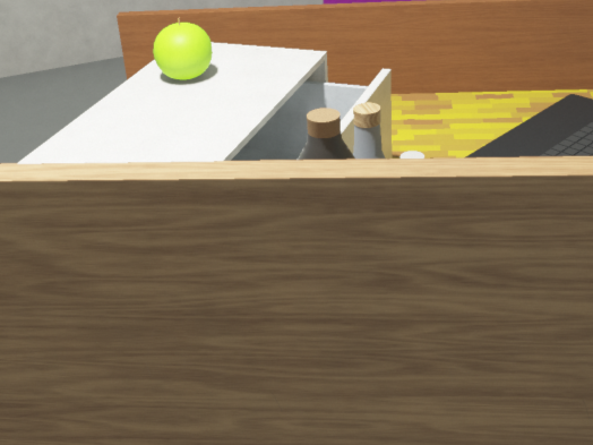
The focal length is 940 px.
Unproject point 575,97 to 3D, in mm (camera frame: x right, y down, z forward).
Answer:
(453, -202, 1536)

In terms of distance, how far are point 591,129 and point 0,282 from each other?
1.101m

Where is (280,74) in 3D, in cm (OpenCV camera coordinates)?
(-2.3, -20.4, 128.8)

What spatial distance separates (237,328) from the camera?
21.30 inches

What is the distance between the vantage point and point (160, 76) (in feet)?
4.298

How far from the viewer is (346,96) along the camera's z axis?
134.4cm

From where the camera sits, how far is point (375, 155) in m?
1.050

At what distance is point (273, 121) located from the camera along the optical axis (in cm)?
141.3

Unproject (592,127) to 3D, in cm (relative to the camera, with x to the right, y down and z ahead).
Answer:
(45.0, -14.5, 144.0)

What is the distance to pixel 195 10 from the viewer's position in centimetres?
159.2

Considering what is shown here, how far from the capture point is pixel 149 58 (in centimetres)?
163.3

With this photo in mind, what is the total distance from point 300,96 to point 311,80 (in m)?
0.028

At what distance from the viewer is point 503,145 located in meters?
1.411

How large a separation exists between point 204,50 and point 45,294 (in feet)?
2.522

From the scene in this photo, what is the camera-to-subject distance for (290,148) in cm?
142.6
